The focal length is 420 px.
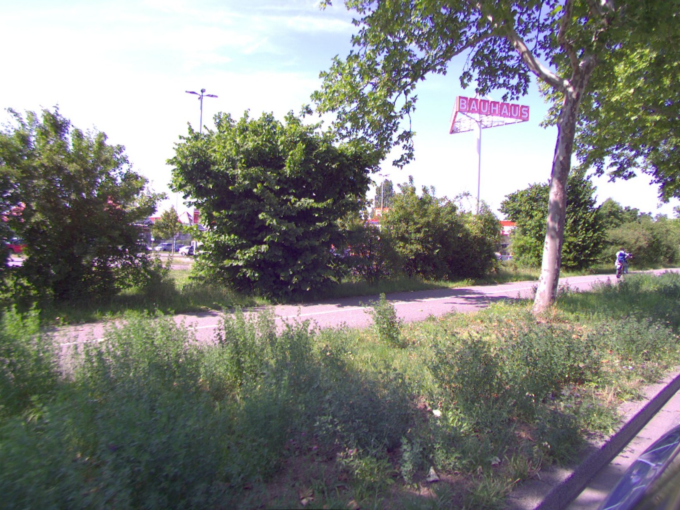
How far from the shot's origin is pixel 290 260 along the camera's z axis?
11.1 meters

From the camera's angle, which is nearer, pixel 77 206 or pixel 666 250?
pixel 77 206

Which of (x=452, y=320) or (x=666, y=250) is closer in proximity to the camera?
(x=452, y=320)

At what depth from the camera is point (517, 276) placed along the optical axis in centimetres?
2022

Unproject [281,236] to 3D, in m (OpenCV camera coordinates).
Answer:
(-1.46, -0.43, 10.51)

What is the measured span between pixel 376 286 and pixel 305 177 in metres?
5.06

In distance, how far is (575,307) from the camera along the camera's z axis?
32.7 feet

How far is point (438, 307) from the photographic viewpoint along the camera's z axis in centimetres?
1049

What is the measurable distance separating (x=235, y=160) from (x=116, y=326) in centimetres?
427

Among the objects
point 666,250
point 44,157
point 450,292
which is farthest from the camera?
point 666,250

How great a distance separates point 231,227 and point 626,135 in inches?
707

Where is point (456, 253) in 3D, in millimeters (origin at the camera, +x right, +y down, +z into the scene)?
(4879, -68, 18193)

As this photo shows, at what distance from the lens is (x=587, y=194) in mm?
27618

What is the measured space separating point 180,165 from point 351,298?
18.6ft

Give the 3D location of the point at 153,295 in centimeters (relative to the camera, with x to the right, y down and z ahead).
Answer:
(-446, 93, 982)

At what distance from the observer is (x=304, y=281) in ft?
36.7

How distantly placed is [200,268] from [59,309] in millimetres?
4071

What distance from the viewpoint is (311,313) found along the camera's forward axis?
29.9 ft

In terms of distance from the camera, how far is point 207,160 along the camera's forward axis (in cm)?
1023

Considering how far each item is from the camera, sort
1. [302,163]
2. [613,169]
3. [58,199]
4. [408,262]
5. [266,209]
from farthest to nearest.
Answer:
[613,169] > [408,262] > [302,163] > [266,209] > [58,199]

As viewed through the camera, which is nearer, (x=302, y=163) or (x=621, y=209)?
(x=302, y=163)

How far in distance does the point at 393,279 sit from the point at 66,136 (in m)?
10.8

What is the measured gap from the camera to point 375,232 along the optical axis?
52.5 ft
